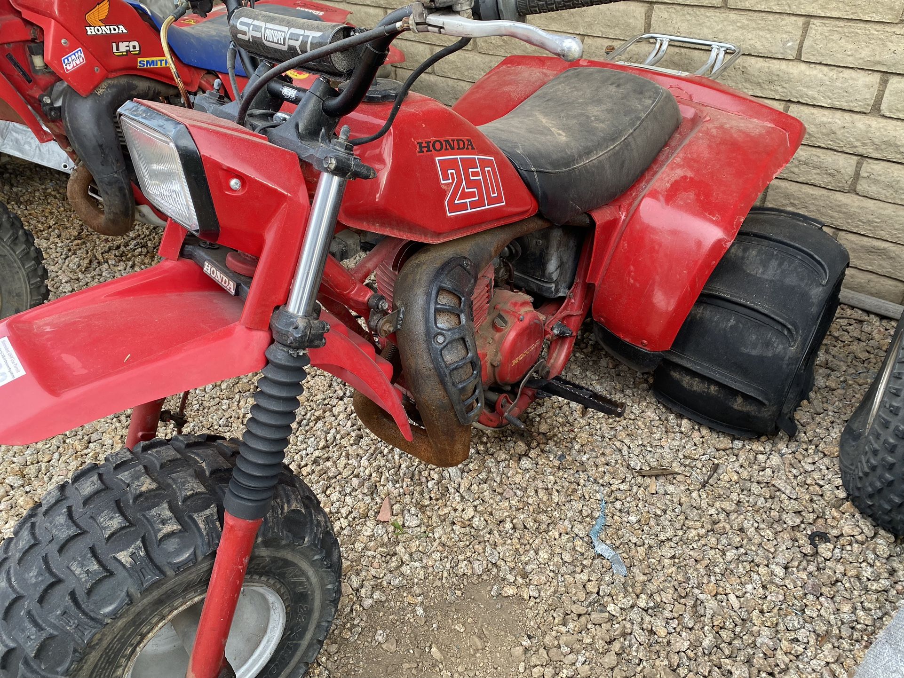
Can I get the width of the dusty seat cover at pixel 585,137?
~0.25 metres
Ranking the dusty seat cover at pixel 585,137 and the headlight lens at pixel 168,168 by distance from the camera, which comes out farther?
the dusty seat cover
Quick one: depth of the rusty exhaust header pipe at pixel 423,330?
~1.35 metres
Please, the length of the headlight lens at pixel 168,168?
~0.20 metres
